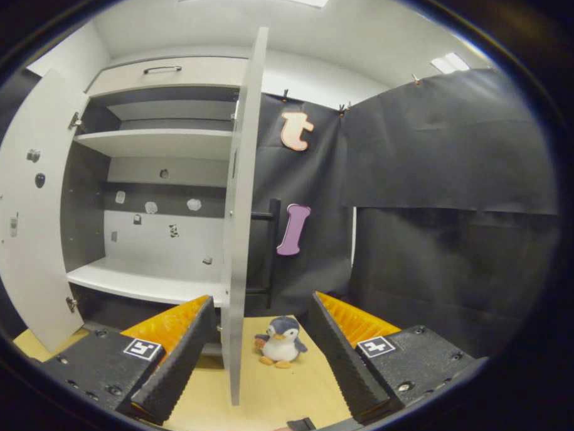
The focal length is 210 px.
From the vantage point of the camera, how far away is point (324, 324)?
0.356 ft

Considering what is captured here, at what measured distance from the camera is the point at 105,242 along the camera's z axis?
51.3 centimetres

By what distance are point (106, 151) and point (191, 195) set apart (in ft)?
1.18

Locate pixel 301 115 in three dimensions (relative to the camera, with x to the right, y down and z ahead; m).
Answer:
(0.103, -0.642, 1.010)

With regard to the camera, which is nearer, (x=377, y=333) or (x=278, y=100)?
(x=377, y=333)

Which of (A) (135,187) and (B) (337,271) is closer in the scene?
(A) (135,187)

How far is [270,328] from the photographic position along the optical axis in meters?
0.57

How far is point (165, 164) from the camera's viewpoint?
1.891ft

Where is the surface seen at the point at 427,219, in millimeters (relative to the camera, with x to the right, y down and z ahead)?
(558, 15, 643)

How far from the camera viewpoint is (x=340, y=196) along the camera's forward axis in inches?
43.04

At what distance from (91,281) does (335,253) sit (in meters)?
1.13

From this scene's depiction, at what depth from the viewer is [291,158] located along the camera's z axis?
1002mm

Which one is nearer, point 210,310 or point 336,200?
point 210,310

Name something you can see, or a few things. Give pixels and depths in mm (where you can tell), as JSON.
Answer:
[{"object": "small toy penguin", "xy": [281, 342], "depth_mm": 557}, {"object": "dark cloth wall", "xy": [450, 207]}]

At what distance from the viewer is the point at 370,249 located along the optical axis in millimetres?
888

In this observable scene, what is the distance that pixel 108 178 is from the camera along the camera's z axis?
49.4 cm

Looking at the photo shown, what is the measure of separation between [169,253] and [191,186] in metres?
0.29

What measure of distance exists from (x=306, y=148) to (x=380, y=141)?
1.317 feet
